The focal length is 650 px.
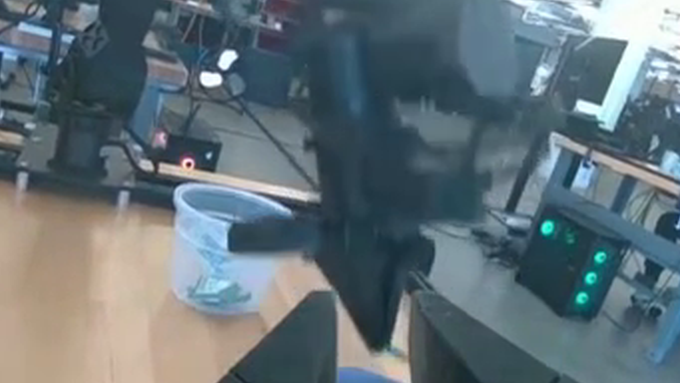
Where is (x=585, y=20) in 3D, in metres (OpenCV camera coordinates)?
(1.763, -1.224, 4.796)

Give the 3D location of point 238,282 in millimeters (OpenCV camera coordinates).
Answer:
(-82, 73, 507)

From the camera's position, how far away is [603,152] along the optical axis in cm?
337.5

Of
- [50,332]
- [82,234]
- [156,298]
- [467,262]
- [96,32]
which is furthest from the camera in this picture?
[467,262]

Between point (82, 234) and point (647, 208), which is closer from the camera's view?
point (82, 234)

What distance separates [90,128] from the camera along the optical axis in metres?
0.681

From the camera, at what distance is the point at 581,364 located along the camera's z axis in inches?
112.68

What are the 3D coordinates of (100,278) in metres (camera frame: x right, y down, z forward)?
(-0.198, 0.072, 0.519)

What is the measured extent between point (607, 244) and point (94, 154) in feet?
10.251

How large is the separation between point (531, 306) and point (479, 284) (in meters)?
0.285

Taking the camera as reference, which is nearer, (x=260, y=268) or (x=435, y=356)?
(x=435, y=356)

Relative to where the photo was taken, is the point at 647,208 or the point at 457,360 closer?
the point at 457,360

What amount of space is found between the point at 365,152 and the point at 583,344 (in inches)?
120.46

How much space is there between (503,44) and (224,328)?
29.4 cm

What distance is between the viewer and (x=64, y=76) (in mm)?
669

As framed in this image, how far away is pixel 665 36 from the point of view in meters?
3.915

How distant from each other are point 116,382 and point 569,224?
3394 millimetres

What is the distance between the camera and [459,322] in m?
0.091

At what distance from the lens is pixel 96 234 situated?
23.52 inches

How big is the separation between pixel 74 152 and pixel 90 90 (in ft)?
0.228

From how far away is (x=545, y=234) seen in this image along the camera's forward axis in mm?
3620

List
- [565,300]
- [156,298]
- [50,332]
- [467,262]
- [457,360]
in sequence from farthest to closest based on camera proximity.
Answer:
[467,262] > [565,300] > [156,298] > [50,332] > [457,360]

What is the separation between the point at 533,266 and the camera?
3.620 meters
